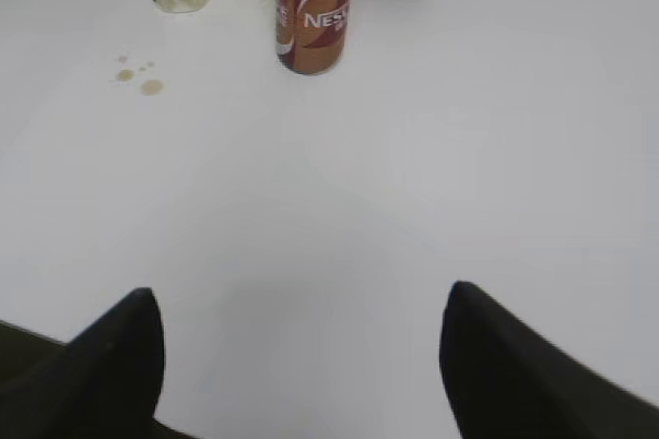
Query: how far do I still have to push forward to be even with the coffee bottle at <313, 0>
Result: approx. 30.5 cm
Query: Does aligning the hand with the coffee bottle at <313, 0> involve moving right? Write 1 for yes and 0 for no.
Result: 1
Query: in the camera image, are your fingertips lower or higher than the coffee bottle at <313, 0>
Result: lower
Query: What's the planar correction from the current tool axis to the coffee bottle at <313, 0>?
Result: right: 1.1 cm, up: 5.5 cm
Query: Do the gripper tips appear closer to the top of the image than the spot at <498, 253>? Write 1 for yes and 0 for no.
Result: 0
